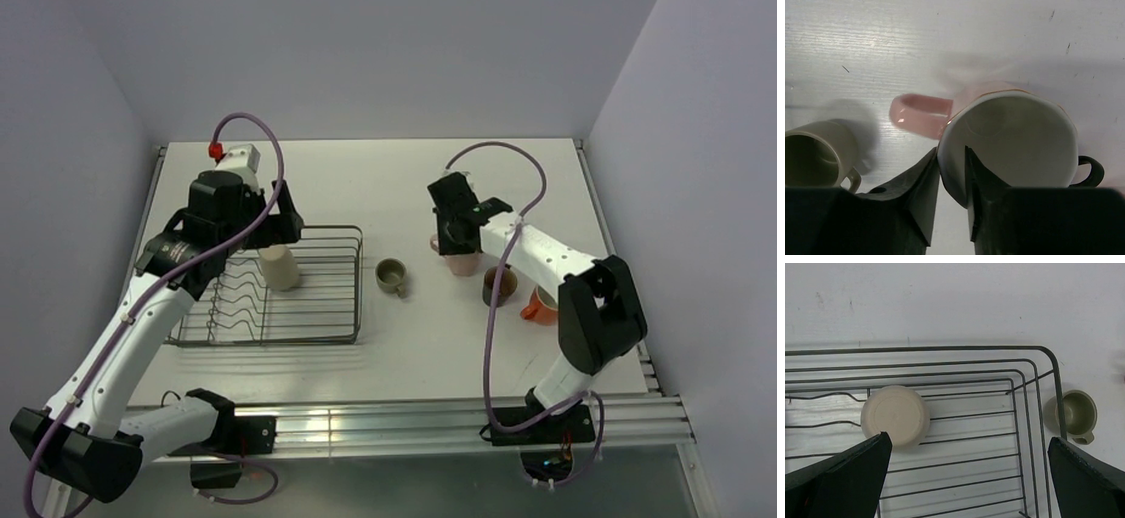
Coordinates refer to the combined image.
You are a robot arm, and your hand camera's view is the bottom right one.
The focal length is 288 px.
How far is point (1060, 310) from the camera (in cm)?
46.3
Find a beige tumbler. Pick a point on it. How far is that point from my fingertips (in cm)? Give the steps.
Where the fingertips would meet: at (968, 441), depth: about 14.9 cm
Beige tumbler: at (895, 415), depth: about 25.6 cm
Forward = object depth - fingertip depth = 25.6 - 14.9 = 10.7 cm
Right of the fingertips: about -6.9 cm
Down from the fingertips: about -1.0 cm
Straight-line distance = sqrt(forward^2 + right^2 + down^2) = sqrt(10.7^2 + (-6.9)^2 + (-1.0)^2) = 12.8 cm
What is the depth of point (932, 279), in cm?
41.2
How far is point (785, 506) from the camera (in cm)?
7.0
